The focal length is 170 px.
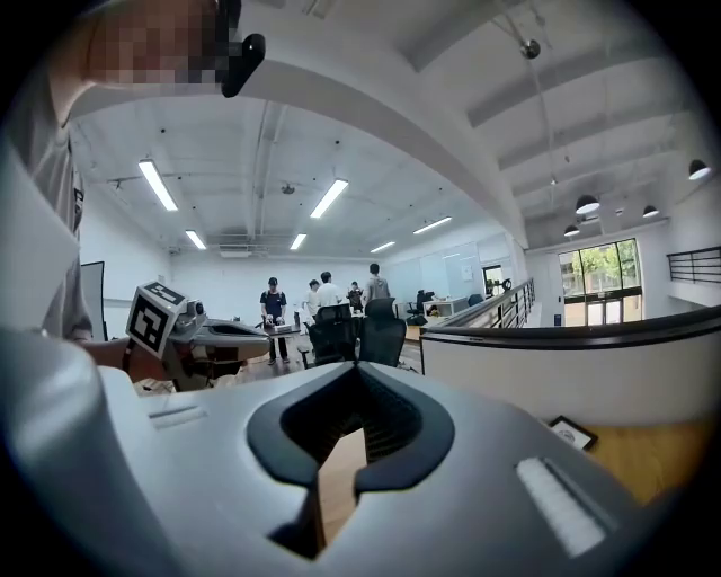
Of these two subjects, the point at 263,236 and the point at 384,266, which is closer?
the point at 263,236

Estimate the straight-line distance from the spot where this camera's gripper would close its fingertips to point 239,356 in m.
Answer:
0.18

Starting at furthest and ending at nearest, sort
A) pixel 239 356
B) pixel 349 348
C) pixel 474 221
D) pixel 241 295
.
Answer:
pixel 241 295
pixel 474 221
pixel 349 348
pixel 239 356

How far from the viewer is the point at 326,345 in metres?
1.54

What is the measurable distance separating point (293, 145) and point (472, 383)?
11.303ft

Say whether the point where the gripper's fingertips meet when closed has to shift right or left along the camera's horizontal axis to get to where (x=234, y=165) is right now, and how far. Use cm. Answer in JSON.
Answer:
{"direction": "left", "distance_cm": 208.1}

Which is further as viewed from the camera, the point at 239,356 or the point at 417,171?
the point at 417,171

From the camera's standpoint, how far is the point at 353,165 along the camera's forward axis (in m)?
2.93

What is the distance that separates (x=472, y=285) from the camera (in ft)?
14.81

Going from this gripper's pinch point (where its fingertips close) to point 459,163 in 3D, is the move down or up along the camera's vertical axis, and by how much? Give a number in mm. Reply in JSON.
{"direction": "up", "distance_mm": 1049}

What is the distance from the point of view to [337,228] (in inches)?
224.16

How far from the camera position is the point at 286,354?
352.2 centimetres

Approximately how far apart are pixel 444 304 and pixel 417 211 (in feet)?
9.96

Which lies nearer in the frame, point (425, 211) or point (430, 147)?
point (430, 147)

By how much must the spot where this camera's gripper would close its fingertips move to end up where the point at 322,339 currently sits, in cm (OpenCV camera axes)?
(-32.9, 46.0, 140.7)

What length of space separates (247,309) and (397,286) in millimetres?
5531

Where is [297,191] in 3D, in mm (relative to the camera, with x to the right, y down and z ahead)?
(-1366, -2085, 3416)

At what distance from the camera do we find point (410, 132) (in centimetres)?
83.6

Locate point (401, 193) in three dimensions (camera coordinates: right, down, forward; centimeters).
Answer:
(110.3, -236.8, 406.1)

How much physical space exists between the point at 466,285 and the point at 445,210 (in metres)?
2.44

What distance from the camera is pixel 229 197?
2938mm

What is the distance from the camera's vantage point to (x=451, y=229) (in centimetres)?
503.3

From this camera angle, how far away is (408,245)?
622.7cm

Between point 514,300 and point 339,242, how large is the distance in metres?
5.91

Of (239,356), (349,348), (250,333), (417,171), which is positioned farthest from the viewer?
(417,171)

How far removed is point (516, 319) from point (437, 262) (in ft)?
11.40

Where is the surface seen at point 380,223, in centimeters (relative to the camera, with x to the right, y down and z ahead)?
(74.0, -213.3, 578.1)
